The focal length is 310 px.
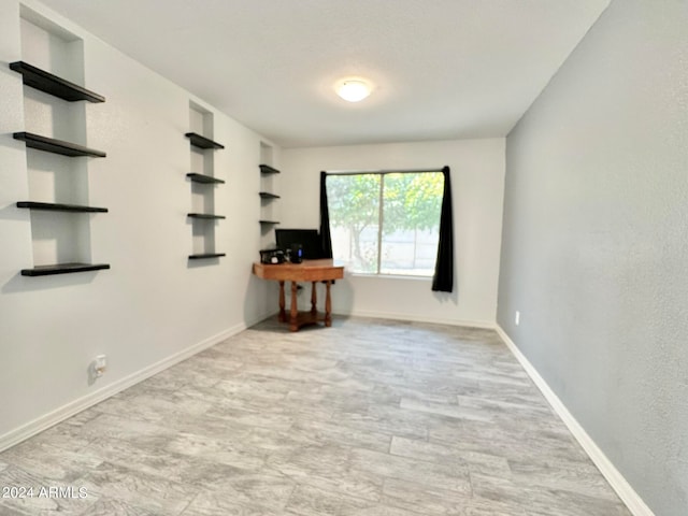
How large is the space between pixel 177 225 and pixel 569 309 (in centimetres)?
291

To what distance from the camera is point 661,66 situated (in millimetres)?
1213

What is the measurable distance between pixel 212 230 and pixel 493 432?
280cm

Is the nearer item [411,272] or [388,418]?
[388,418]

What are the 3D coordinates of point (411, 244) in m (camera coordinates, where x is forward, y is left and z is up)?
(4.15, -0.89, 0.18)

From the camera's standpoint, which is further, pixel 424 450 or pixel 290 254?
pixel 290 254

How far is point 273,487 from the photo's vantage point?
137 centimetres

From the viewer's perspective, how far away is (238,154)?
339 cm

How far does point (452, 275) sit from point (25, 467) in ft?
12.4

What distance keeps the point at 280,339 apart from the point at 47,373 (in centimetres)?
186

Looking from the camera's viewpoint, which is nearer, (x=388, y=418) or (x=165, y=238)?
(x=388, y=418)

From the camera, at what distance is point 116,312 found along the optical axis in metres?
2.14

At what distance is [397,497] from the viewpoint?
1.32 m

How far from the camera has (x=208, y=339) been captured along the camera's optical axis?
3.03 m

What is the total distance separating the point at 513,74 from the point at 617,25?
0.81 metres

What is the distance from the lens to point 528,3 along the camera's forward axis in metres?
1.59

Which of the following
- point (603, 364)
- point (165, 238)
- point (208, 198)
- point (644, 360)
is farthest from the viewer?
point (208, 198)

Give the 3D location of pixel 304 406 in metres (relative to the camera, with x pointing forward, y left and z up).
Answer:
(2.01, 0.25, -0.95)

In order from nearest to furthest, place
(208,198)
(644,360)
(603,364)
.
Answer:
(644,360)
(603,364)
(208,198)

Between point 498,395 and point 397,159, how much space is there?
2.92m

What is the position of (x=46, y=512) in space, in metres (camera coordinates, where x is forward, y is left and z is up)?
(1.22, 1.16, -0.99)

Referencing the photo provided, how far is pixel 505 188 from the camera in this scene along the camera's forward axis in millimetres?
3662

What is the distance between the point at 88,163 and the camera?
1.93 m
